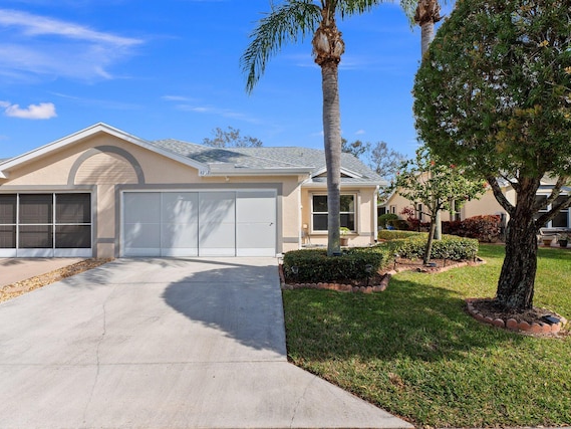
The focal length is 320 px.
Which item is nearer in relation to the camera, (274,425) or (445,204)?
(274,425)

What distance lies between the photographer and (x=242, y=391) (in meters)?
3.66

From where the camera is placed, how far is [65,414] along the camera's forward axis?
3.21 meters

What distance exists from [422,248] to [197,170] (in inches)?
322

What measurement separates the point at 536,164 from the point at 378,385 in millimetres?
3604

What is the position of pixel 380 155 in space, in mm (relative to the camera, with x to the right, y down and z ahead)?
(14534, -9098, 50288)

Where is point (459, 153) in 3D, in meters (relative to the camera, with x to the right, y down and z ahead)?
(2.89, -1.03, 5.55)

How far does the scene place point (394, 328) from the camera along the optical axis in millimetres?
5227

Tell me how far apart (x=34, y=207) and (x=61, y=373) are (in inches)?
417

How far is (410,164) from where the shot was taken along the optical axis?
1009 centimetres

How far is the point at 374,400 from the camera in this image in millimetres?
3500

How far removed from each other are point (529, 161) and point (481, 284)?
4.56 meters

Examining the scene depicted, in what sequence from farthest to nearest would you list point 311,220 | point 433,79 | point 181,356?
point 311,220 > point 433,79 > point 181,356

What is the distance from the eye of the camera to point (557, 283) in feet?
27.0

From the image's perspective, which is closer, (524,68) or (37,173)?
(524,68)

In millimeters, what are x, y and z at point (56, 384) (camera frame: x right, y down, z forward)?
(-2736, 2025, 3739)

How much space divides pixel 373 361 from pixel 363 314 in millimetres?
1496

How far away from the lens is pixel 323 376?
3968mm

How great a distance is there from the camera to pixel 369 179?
1539 cm

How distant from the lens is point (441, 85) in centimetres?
561

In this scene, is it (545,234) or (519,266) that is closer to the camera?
(519,266)

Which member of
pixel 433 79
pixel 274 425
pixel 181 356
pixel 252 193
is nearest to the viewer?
pixel 274 425

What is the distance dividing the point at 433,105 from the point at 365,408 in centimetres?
488
